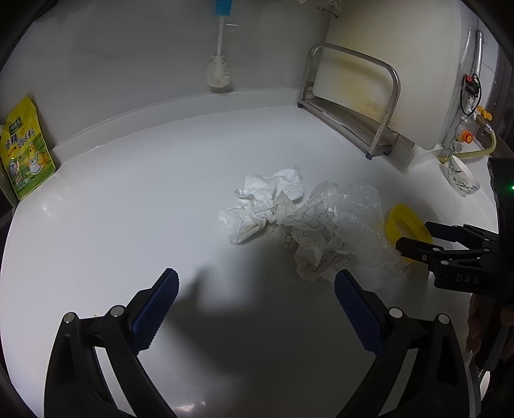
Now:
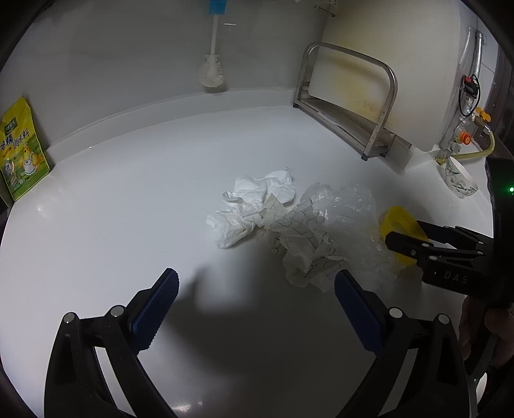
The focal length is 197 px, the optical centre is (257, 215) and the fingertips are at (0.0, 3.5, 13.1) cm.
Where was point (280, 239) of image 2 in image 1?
[291, 234]
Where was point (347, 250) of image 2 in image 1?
[354, 245]
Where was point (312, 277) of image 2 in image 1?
[322, 271]
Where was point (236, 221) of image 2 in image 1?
[248, 217]
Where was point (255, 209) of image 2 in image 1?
[266, 206]
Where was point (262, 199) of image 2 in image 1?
[272, 196]
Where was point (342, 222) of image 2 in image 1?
[351, 219]
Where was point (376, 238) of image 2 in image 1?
[382, 235]
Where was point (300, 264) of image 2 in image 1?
[311, 258]
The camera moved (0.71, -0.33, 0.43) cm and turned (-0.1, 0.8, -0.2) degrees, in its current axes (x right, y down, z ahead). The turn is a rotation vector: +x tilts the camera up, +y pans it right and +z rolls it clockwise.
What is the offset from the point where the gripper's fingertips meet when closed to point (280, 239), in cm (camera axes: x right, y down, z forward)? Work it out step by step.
In image 1: (291, 234)
Lens distortion: small
Without the rotation = (291, 234) rotated by (0.1, -0.8, 0.2) degrees = (288, 234)
Shift in x = 288 - 280 = 8 px, too small to triangulate
Depth: about 13.2 cm
Right of the camera = (x - centre x) * depth / focal length = (280 - 257) * 13.2 / 197 = 1.5 cm
Down from the camera = (y - centre y) * depth / focal length = (239 - 215) * 13.2 / 197 = 1.6 cm
From the fingertips = (right, down, depth) - fingertips = (1.5, 1.6, 13.2) - (0.0, 3.5, 13.1) = (1.5, -1.9, 0.1) cm
Between the fingers? maybe
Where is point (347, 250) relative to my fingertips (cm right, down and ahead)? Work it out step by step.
In image 1: (354, 245)
Lens distortion: small
Without the rotation = (354, 245) rotated by (0.1, -0.8, 0.2) degrees = (350, 245)
Shift in y = 245 - 250 = -5 px, too small to triangulate
Depth: about 15.8 cm
Right of the camera: about 7.9 cm
Down from the camera: about 3.0 cm
From the fingertips = (right, down, depth) - fingertips = (7.9, 3.0, 15.8) - (0.0, 3.5, 13.1) = (7.9, -0.5, 2.7) cm
Between the fingers? no
